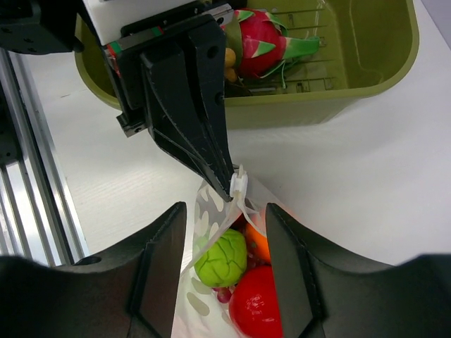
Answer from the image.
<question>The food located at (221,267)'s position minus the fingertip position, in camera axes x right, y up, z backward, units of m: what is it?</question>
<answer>[-0.006, -0.086, -0.155]</answer>
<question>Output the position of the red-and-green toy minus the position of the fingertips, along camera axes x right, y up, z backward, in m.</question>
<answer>[0.043, 0.196, -0.220]</answer>
